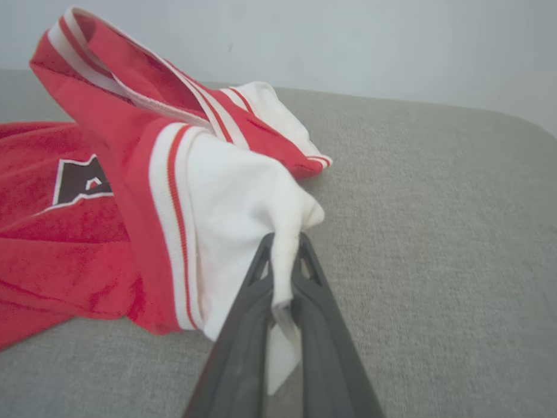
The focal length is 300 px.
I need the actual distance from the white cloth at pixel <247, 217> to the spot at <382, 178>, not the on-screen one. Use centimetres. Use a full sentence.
Measured point to point, the white cloth at pixel <247, 217> and the spot at <382, 178> are 16.8 cm apart.

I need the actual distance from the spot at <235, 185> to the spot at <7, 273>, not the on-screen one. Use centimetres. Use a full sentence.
Measured point to point, the spot at <235, 185> and the spot at <7, 273> are 14.5 cm apart.

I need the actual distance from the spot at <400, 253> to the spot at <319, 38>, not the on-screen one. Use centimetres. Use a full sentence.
Measured point to point, the spot at <400, 253> and the spot at <319, 38> are 45.0 cm apart.

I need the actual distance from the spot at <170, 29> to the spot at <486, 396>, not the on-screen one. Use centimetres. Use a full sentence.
Measured point to point, the spot at <170, 29> and the spot at <486, 396> are 63.9 cm apart.

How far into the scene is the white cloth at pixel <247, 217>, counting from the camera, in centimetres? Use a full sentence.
The white cloth at pixel <247, 217> has a depth from the camera of 11.7 cm.

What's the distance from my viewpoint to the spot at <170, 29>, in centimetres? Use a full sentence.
Measured from the camera, the spot at <170, 29> is 53.2 cm away.

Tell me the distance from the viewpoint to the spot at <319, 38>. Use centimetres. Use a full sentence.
From the viewpoint of this photo, the spot at <319, 38> is 51.0 cm away.

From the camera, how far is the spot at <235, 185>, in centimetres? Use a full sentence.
The camera sees the spot at <235, 185> at a depth of 12.0 cm.

